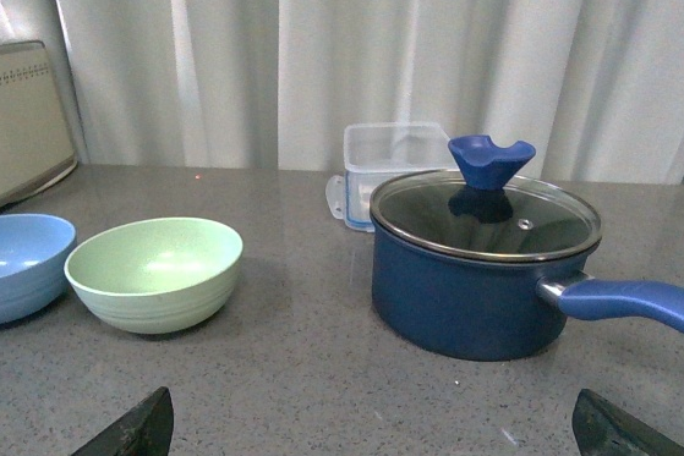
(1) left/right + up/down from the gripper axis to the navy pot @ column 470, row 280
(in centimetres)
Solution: right: 8.3, down: 7.6
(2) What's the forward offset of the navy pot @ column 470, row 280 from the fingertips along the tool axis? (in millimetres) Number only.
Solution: 191
